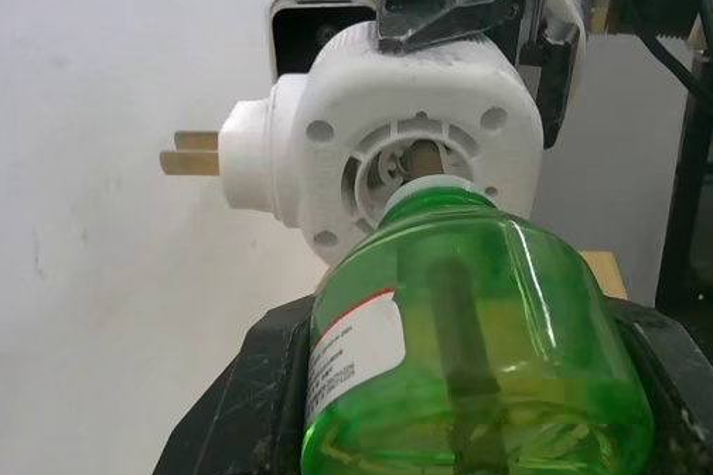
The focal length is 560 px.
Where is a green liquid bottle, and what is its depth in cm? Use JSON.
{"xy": [477, 407], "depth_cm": 5.9}
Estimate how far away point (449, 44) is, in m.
0.122
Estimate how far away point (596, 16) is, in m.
0.244
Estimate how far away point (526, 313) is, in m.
0.065
